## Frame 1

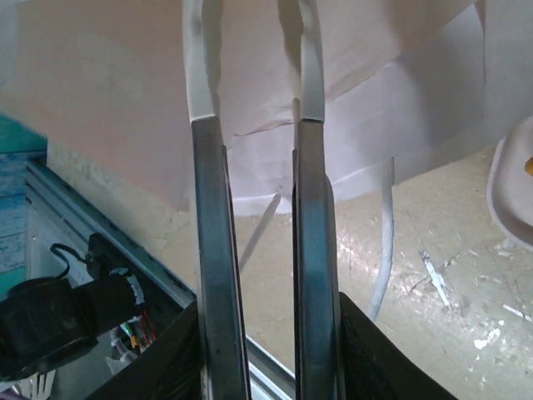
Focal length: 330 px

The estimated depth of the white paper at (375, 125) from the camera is 209 mm.
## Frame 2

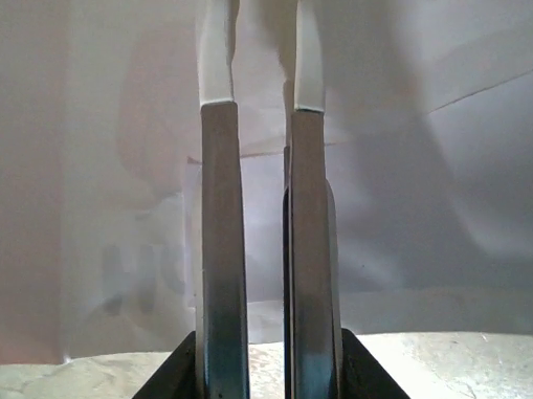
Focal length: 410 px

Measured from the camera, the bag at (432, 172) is 135 mm away.
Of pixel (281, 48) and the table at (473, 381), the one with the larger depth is pixel (281, 48).
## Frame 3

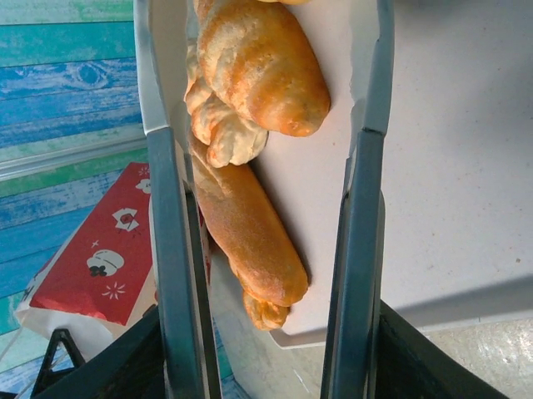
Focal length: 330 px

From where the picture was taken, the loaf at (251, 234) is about 249 mm away.
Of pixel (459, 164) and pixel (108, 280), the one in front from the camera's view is pixel (459, 164).
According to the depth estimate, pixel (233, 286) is 530 mm from the camera.
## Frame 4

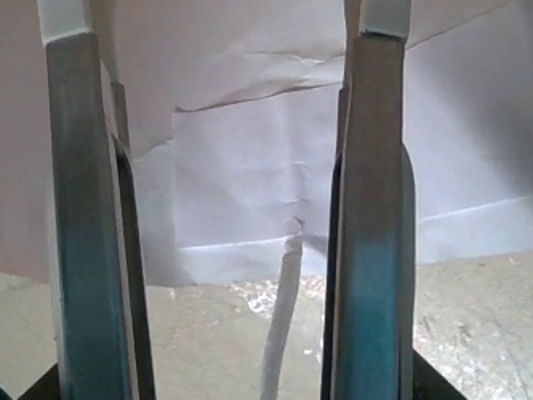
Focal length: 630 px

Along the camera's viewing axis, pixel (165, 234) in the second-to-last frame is 75 mm out.
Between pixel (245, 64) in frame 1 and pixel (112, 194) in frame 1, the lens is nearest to pixel (245, 64) in frame 1.
